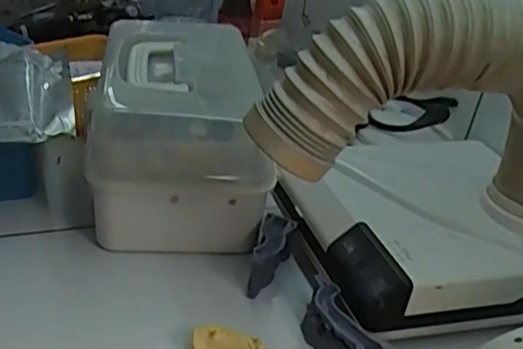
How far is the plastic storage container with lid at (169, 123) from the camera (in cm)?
58.3
